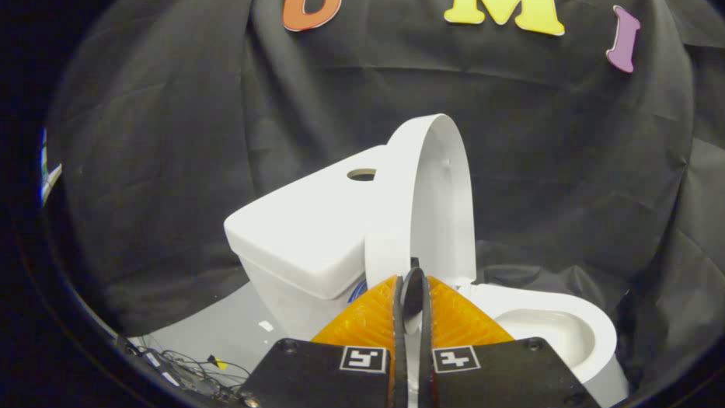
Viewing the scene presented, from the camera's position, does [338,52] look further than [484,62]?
Yes

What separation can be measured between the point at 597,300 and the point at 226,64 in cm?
213.9

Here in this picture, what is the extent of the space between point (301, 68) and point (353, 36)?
267 millimetres

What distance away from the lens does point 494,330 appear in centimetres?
8.4

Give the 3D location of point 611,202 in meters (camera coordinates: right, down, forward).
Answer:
(0.988, 0.029, 0.634)

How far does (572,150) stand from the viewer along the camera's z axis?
0.64 meters

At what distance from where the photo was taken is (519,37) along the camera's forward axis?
0.50 metres

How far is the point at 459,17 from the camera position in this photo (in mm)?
540

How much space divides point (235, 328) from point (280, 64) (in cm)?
113.9

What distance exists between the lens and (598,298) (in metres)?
0.72

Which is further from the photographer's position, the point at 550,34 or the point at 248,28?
the point at 248,28

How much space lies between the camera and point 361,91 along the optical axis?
844mm

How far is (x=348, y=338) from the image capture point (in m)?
0.09

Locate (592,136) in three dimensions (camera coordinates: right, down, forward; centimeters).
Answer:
(79.8, -26.0, 56.8)

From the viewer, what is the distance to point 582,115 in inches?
21.65

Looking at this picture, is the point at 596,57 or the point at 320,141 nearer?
the point at 596,57

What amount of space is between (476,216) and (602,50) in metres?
0.94
